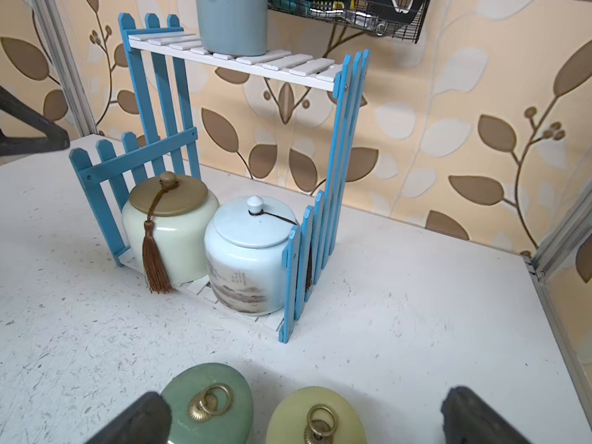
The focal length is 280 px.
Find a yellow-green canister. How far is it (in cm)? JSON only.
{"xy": [317, 442], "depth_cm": 21.0}
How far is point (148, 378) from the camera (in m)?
0.325
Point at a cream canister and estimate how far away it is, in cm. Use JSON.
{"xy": [170, 232], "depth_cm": 35.5}
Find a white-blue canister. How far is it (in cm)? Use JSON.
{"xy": [247, 258], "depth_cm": 30.8}
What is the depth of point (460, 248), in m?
0.572
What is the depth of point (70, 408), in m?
0.296
